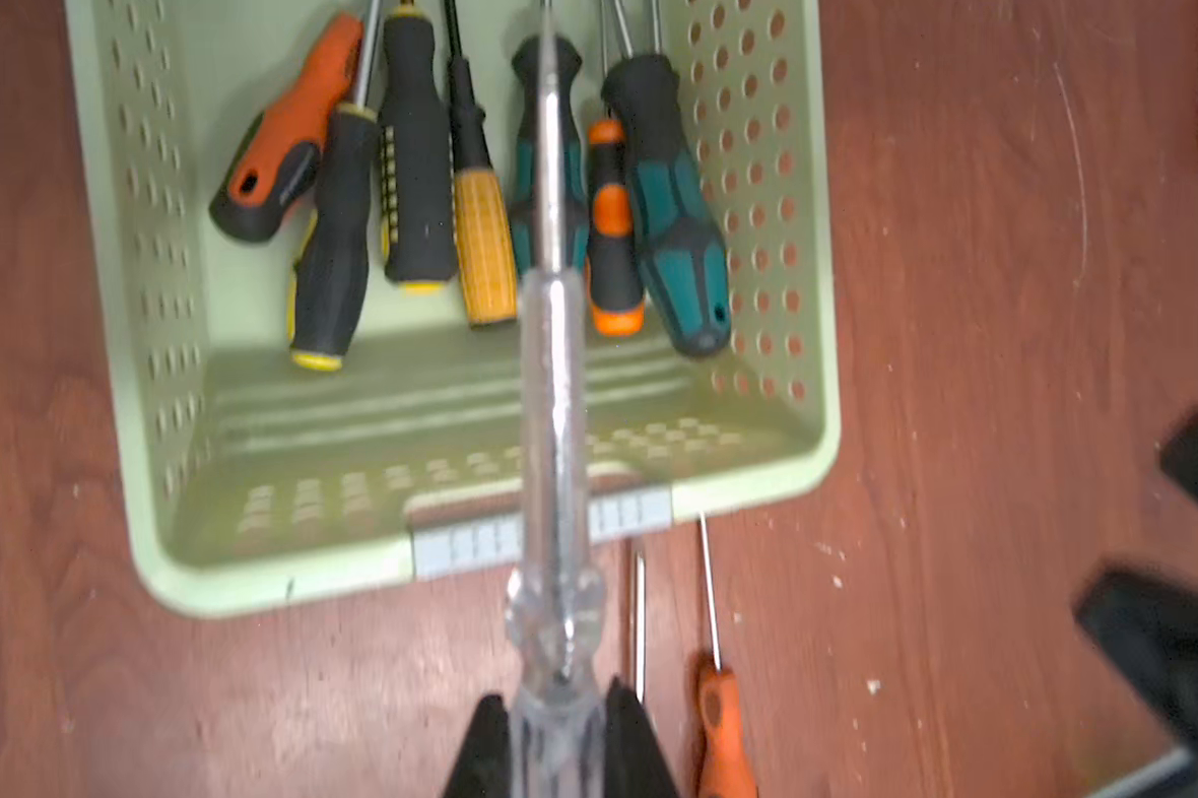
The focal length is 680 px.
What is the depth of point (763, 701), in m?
0.322
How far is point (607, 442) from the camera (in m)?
0.259
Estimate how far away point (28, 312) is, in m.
0.228
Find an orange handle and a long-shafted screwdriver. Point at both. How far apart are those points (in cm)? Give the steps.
Orange handle: at (275, 164), depth ≈ 22.8 cm
Long-shafted screwdriver: at (681, 245), depth ≈ 24.6 cm
Difference in the image plane ≈ 14.1 cm
Depth difference = 24.6 - 22.8 = 1.8 cm
Straight-line distance = √(difference in the image plane² + depth difference²) = √(14.1² + 1.8²) = 14.2 cm
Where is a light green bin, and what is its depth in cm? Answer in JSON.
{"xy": [303, 486], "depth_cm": 21.7}
